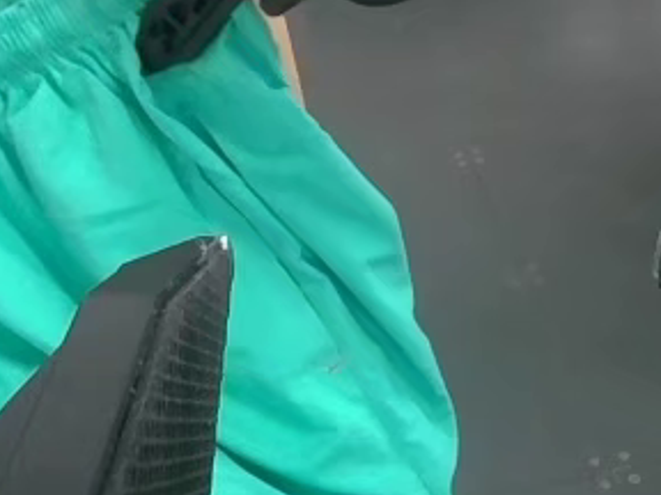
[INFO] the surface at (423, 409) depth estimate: 16.9 in
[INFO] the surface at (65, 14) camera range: 14.8 in
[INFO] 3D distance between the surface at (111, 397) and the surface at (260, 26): 12.1 in
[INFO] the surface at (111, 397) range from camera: 2.8 in
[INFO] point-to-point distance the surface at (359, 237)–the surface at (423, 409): 3.6 in
